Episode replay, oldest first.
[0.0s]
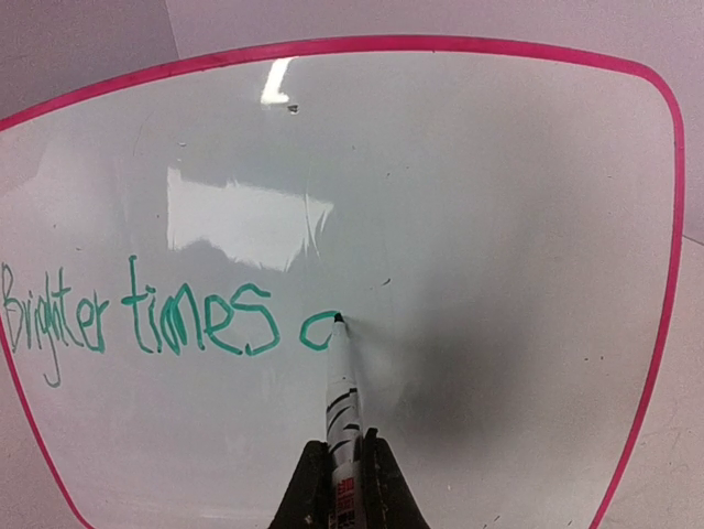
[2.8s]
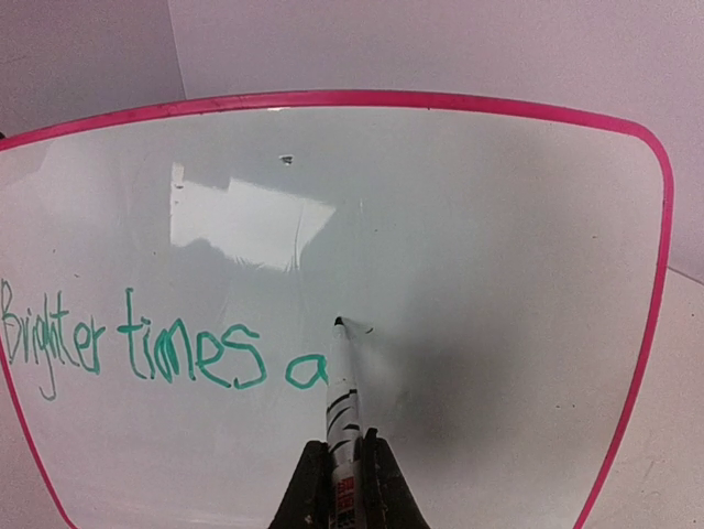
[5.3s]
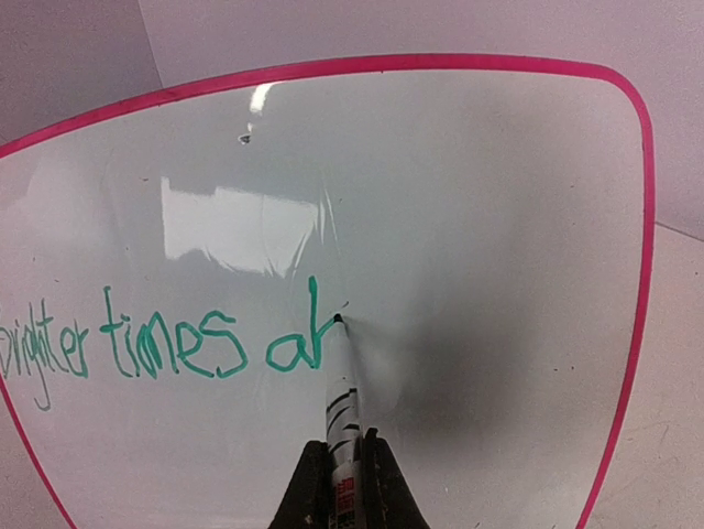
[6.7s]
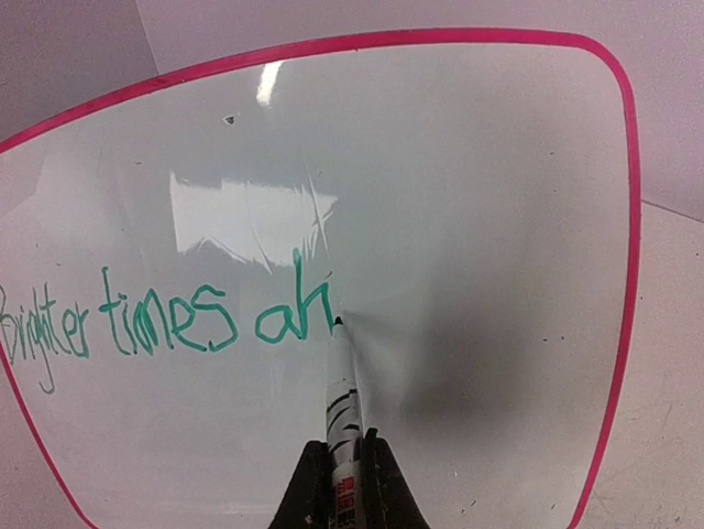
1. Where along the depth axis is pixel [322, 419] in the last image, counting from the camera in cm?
15.4 cm.
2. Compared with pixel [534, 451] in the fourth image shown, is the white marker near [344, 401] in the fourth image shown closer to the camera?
yes
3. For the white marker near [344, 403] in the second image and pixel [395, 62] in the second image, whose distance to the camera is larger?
I think pixel [395, 62] in the second image.
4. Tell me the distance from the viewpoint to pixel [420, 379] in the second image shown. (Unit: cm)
14.1 cm or so.
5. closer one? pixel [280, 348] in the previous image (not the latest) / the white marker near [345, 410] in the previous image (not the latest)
The white marker near [345, 410] in the previous image (not the latest), by the look of it.
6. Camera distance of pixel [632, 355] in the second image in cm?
It's 13.3 cm away.
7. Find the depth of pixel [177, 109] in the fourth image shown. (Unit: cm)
12.7 cm from the camera.
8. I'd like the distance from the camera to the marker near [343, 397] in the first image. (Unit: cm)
Its depth is about 10.2 cm.
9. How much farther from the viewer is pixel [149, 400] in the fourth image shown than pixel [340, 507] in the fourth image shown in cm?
That's about 9.1 cm.
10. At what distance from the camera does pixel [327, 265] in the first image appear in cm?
Approximately 12.8 cm.
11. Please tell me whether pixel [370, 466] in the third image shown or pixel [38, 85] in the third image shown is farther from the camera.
I'd go with pixel [38, 85] in the third image shown.
